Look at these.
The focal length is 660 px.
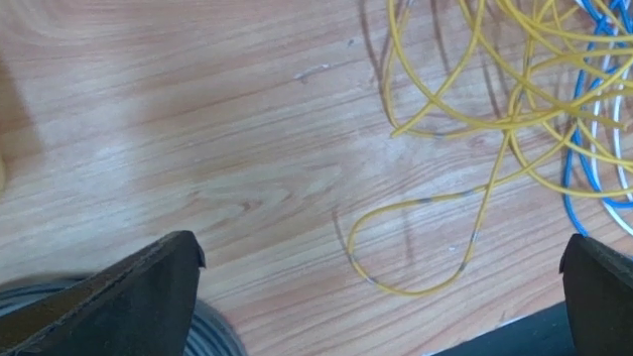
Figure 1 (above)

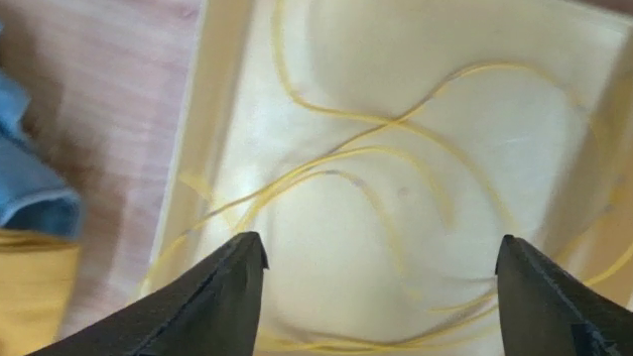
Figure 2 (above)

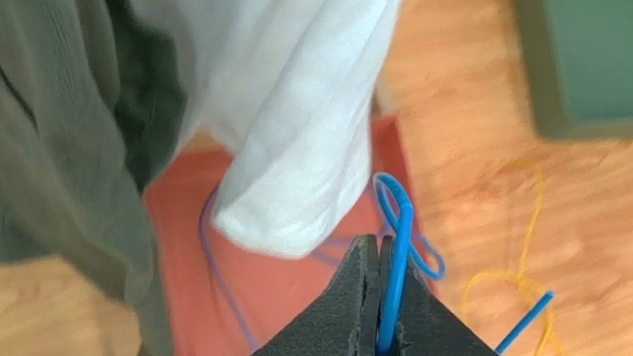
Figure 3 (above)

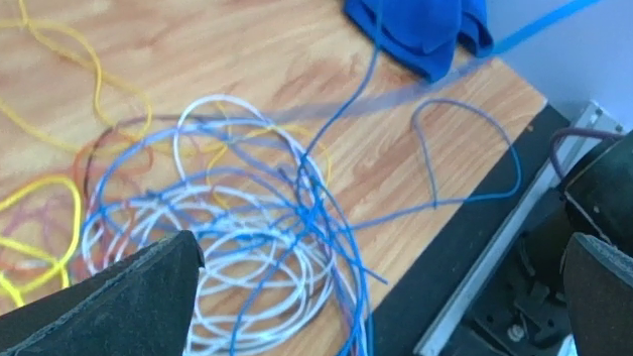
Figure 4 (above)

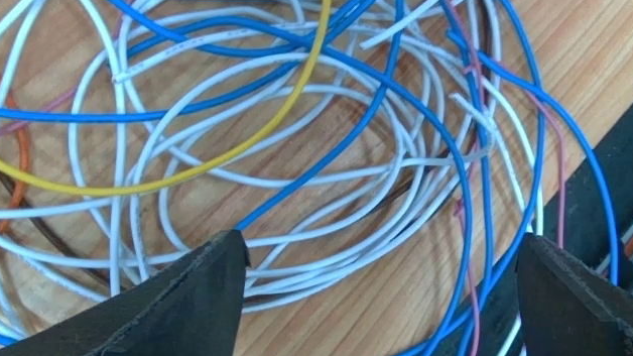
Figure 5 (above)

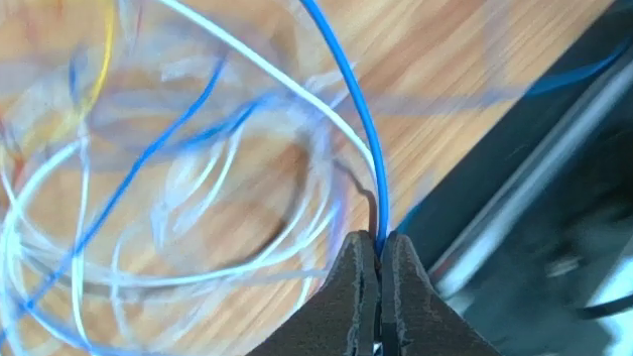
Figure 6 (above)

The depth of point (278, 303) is 0.31 metres.
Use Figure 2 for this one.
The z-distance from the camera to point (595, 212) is 0.29 metres.
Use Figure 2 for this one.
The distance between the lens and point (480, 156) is 0.28 metres.
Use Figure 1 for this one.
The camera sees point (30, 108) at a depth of 0.22 metres.
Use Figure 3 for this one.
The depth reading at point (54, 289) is 0.47 metres.
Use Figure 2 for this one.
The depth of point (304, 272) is 0.30 metres.
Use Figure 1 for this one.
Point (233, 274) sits 0.24 metres from the camera.
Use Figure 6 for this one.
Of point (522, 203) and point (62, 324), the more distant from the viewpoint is point (522, 203).
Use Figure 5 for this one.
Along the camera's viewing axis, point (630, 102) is 0.20 metres out.
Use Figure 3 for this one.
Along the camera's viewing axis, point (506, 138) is 0.55 metres out.
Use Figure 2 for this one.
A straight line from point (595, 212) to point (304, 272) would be 0.14 metres long.
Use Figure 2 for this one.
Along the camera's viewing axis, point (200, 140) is 0.26 metres out.
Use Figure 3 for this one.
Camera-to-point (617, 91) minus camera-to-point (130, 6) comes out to 0.39 metres.
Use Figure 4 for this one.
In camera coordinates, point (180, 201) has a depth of 0.41 metres.
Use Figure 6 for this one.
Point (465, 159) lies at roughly 0.37 metres from the camera.
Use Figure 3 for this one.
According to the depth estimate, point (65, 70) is 0.14 metres from the camera.
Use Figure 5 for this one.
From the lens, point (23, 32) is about 0.15 metres away.
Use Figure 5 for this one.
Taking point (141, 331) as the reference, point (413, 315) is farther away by 0.09 metres.
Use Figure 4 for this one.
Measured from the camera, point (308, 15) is 0.60 metres away.
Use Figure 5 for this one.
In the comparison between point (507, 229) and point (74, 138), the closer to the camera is point (74, 138).
